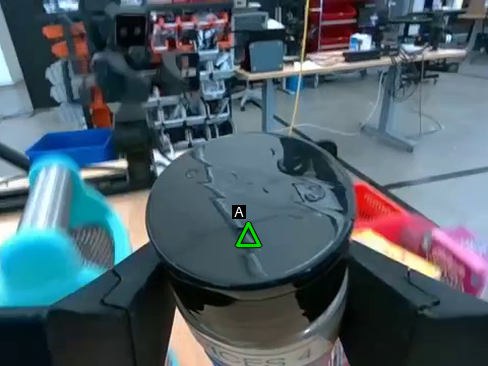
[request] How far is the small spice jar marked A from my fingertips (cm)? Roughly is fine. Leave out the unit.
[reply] 5
